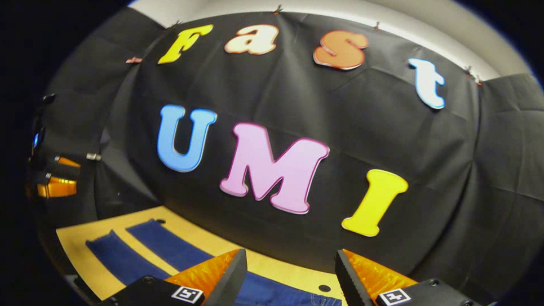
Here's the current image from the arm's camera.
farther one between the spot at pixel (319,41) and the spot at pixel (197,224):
spot at pixel (197,224)
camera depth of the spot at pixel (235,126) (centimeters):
64.9
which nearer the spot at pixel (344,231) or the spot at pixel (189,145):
spot at pixel (344,231)
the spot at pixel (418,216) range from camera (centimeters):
47.5
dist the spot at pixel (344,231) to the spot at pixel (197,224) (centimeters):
66.3
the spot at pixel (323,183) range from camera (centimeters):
57.8
